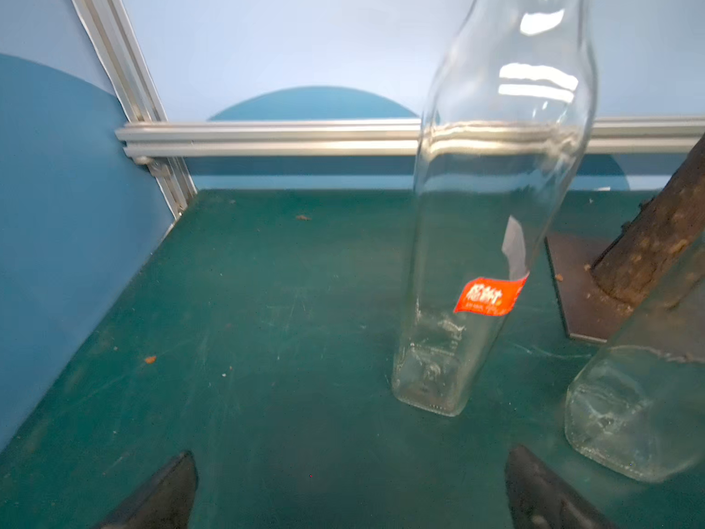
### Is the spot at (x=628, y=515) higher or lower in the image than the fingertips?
lower

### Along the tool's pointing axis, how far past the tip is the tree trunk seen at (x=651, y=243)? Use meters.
0.164

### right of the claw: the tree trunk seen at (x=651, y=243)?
yes

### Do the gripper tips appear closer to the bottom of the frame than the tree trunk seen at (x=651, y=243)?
yes

